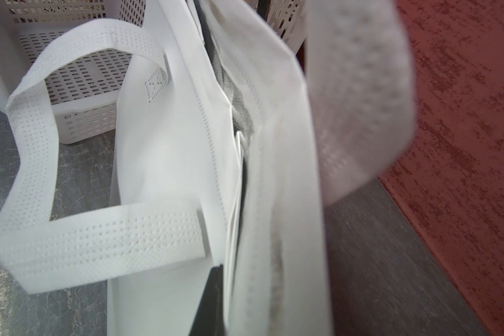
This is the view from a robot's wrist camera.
Should you shift left or right to be lined up with the bag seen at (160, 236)?
A) right
B) left
Answer: B
on the wrist cam picture how far up or down is the bag from where the fingers aim
Answer: up by 18 millimeters
The bag — how far ahead of the fingertips along the approach axis?
Answer: 5 millimeters
